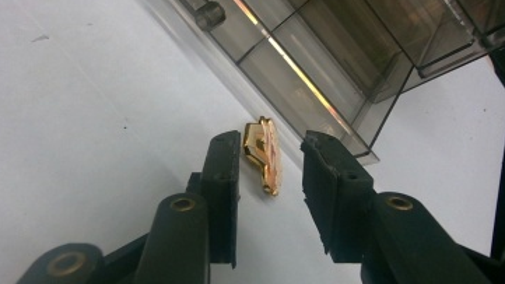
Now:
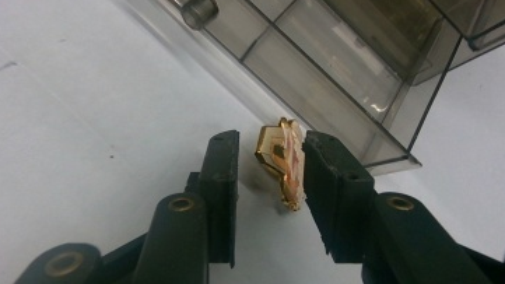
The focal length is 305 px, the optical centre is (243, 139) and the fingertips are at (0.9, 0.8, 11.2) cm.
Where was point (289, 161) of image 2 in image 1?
[268, 153]
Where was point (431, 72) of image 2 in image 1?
[389, 92]
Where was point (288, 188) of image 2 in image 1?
[269, 176]
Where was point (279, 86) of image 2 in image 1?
[267, 88]
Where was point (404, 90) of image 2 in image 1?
[367, 106]
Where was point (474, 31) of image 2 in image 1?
[423, 62]
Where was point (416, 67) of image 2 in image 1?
[377, 89]
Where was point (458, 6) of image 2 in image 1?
[411, 43]
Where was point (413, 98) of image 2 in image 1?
[373, 113]
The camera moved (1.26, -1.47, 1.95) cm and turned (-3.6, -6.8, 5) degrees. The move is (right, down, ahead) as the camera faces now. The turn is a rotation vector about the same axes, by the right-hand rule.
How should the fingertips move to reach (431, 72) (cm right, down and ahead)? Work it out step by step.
Match in image 1: (389, 92)
Lens distortion: small
Without the rotation = (389, 92) rotated by (3.6, 6.8, -5) degrees = (433, 53)
Shift in y = 53 − 72 = -19 px
Pixels from centre = 53 − 139 = -86 px
Depth = (focal length × move down − pixels from centre × move ahead) / shift = (305 × (-1.47) − (-86) × 1.95) / (-19) = (-448.35 − (-167.7)) / (-19) = -280.65 / (-19) = 14.8 cm
Right of the camera ≈ 9.3 cm
Down from the camera ≈ -3.3 cm
From the fingertips = (right, down, depth) − fingertips = (9.3, -3.3, 14.8) − (0.9, 0.8, 11.2) = (8.4, -4.1, 3.6) cm
Would closing now pinch that exact spot? no
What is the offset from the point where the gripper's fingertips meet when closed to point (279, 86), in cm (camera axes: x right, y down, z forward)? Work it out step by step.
Match in image 1: (267, 88)
Lens distortion: small
Without the rotation = (267, 88) rotated by (3.6, 6.8, -5) degrees = (299, 64)
Shift in y = 64 − 86 = -22 px
Pixels from centre = 64 − 139 = -75 px
Depth = (focal length × move down − pixels from centre × move ahead) / shift = (305 × (-1.47) − (-75) × 1.95) / (-22) = (-448.35 − (-146.25)) / (-22) = -302.1 / (-22) = 13.7 cm
Right of the camera = (x − centre x) × depth / focal length = (279 − 243) × 13.7 / 305 = 1.6 cm
Down from the camera = (y − centre y) × depth / focal length = (86 − 139) × 13.7 / 305 = -2.4 cm
From the fingertips = (right, down, depth) − fingertips = (1.6, -2.4, 13.7) − (0.9, 0.8, 11.2) = (0.7, -3.2, 2.5) cm
Would closing now pinch that exact spot? no
